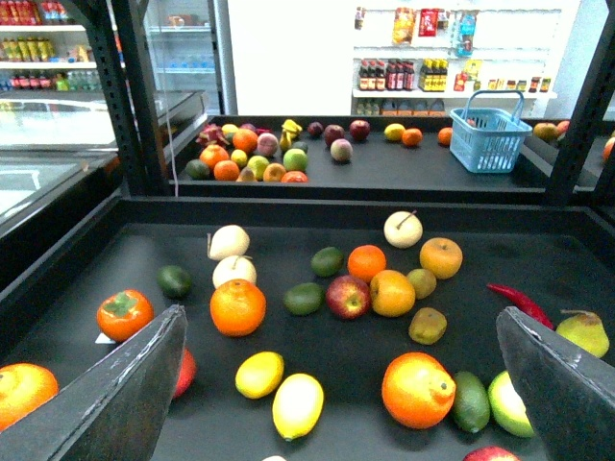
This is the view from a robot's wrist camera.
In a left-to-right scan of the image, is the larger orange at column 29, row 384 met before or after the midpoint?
Before.
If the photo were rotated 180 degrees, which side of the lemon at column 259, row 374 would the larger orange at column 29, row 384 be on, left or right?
Right.
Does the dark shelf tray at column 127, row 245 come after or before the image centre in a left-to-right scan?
Before.
